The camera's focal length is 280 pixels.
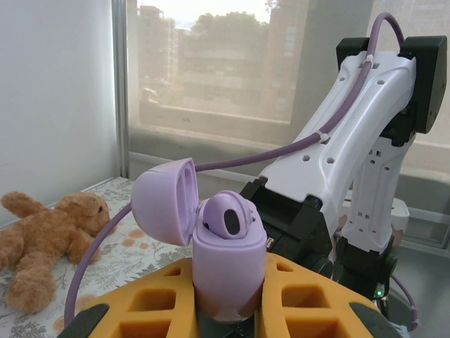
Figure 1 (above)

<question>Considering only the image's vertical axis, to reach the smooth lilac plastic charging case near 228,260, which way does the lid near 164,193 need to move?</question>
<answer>down</answer>
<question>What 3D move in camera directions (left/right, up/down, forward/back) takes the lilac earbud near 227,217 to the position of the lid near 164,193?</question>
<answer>1.6 cm left, 0.6 cm up and 0.0 cm forward</answer>
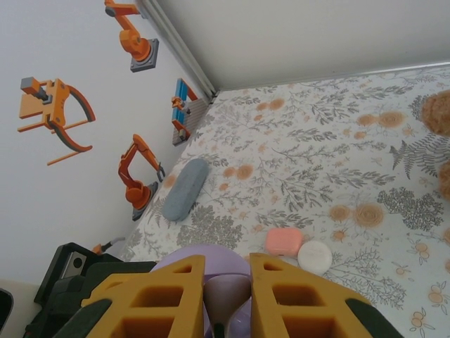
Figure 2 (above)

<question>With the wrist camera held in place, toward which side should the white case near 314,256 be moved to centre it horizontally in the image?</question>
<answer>left</answer>
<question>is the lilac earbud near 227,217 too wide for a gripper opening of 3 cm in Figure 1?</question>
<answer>no</answer>
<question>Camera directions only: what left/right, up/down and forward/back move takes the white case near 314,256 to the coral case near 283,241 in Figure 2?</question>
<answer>3.8 cm left, 1.2 cm up and 3.6 cm forward</answer>
